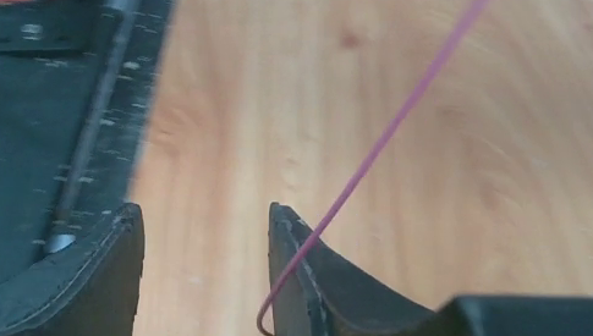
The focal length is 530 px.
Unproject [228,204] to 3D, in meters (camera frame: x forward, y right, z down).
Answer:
(0.253, -0.034, 0.018)

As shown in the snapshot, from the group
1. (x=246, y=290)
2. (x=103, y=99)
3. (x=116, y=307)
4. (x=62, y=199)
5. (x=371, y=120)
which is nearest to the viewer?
(x=116, y=307)

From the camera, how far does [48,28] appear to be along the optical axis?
32.2 cm

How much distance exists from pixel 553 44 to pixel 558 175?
0.322 feet

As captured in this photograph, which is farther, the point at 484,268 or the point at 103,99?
the point at 103,99

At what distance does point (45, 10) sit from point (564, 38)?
12.87 inches

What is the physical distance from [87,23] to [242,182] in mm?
163

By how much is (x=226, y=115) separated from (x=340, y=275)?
206mm

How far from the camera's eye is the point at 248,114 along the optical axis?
0.949ft

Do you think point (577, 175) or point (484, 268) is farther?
point (577, 175)

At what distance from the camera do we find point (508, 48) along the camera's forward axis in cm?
32.3

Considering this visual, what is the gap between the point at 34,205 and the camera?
0.25 m

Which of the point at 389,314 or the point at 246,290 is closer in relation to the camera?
the point at 389,314

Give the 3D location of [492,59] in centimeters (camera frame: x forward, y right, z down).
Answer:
(31.7, 11.0, -6.3)

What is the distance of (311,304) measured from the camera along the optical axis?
0.259ft

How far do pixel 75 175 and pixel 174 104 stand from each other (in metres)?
0.07

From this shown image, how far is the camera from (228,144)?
276mm

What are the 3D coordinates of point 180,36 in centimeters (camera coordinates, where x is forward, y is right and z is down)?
(33.1, -7.6, -8.5)

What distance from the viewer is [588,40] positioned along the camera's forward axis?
326mm

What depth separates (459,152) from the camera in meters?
0.28

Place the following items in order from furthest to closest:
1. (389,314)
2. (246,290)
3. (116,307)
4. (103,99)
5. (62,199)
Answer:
1. (103,99)
2. (62,199)
3. (246,290)
4. (116,307)
5. (389,314)

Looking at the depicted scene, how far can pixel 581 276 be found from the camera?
235 millimetres

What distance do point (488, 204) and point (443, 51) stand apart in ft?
0.34
